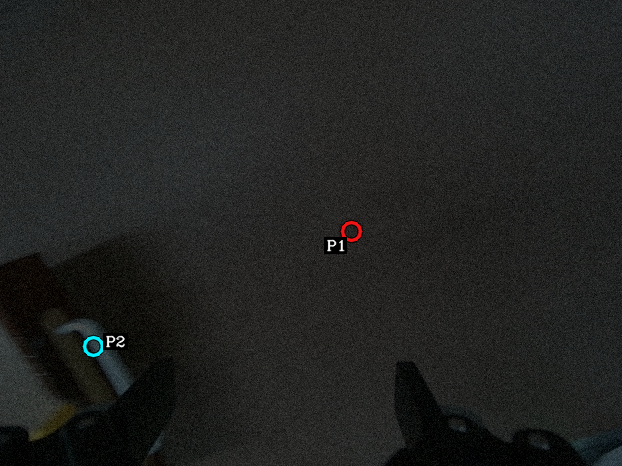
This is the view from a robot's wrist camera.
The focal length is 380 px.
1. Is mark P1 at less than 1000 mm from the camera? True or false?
true
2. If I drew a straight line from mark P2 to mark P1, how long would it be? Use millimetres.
315 mm
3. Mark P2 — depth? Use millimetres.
377 mm
